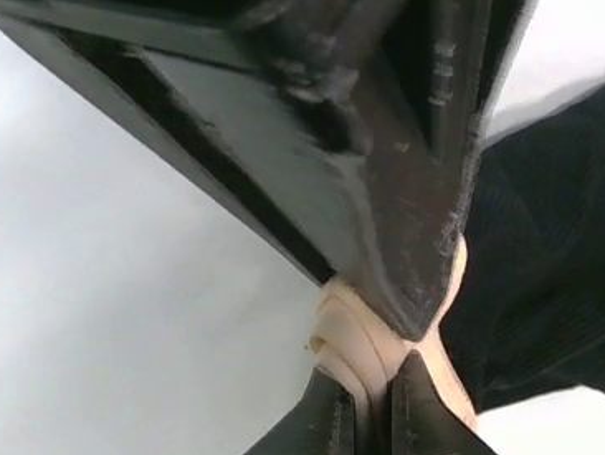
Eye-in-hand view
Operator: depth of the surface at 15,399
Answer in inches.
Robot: 6.1 inches
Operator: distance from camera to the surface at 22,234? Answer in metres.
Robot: 0.160 metres
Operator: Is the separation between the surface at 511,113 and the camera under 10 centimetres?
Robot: No
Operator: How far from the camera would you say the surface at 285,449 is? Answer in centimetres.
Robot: 8.9 centimetres
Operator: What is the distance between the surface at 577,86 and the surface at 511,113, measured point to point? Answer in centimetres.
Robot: 3.0 centimetres
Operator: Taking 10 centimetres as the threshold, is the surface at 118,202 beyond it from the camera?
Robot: Yes
